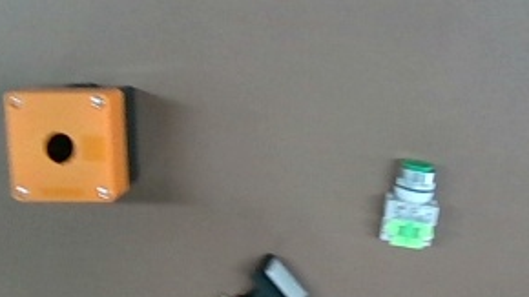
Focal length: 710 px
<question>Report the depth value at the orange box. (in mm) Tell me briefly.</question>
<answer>Approximately 498 millimeters.</answer>
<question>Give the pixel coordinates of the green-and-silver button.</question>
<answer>[409, 206]</answer>
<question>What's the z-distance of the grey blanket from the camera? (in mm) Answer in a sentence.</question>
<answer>I don't see a grey blanket.</answer>
